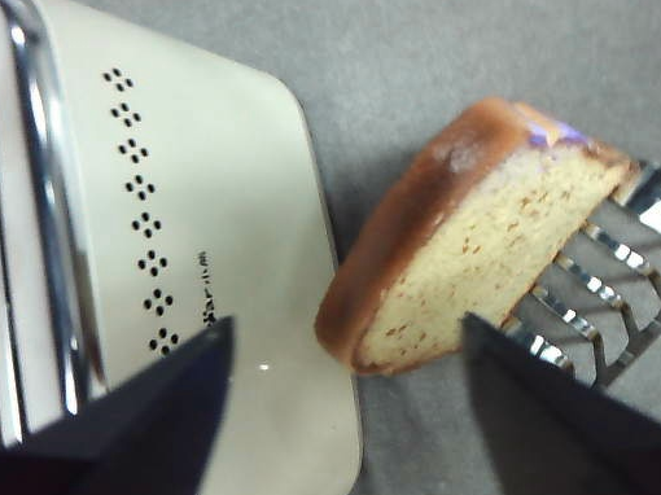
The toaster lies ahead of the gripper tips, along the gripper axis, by 8 centimeters.
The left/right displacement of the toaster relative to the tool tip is 8 centimeters to the left.
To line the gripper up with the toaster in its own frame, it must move 1 centimeter up.
